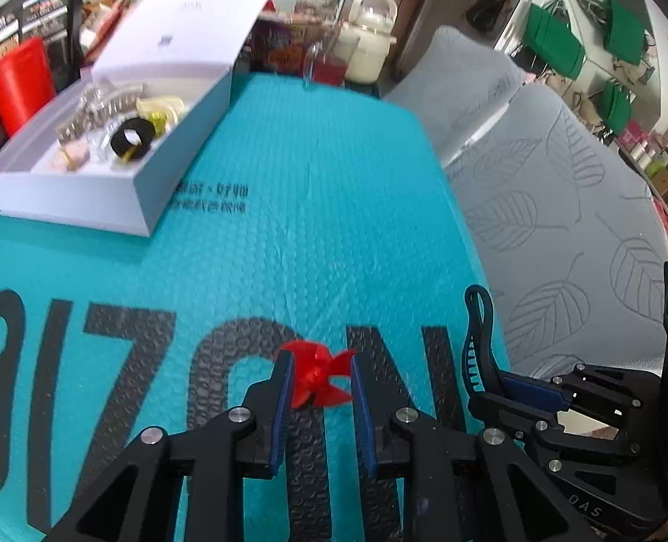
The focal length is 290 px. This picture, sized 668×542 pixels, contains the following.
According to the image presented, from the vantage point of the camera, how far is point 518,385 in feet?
0.460

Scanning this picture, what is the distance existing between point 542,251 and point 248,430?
383mm

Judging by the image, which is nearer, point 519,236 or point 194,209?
point 194,209

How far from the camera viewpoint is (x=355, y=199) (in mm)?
268

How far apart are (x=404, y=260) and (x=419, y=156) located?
172 millimetres

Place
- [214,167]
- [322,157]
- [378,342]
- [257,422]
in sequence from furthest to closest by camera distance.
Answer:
[322,157] → [214,167] → [378,342] → [257,422]

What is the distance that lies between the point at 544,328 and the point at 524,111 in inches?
12.80

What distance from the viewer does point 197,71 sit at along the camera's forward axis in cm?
26.3

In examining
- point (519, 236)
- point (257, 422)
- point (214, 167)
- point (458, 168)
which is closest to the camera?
point (257, 422)

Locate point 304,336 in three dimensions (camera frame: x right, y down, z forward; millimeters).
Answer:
(-19, 43, 186)

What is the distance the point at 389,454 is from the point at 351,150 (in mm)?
306

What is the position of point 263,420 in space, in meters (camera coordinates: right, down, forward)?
(-0.021, 0.044, 0.076)

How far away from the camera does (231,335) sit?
0.563 feet

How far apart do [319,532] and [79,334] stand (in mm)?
198

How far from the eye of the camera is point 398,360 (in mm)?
195

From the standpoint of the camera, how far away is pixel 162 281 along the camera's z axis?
0.175m

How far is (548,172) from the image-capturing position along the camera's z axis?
31.2 cm

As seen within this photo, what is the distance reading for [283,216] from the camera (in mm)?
235

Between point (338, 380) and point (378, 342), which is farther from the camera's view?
point (378, 342)

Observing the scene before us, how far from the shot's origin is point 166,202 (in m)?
0.209

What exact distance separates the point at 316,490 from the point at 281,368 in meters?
0.096

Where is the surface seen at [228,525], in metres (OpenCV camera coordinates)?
(-0.021, 0.051, 0.039)

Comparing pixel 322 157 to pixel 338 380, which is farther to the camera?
pixel 322 157
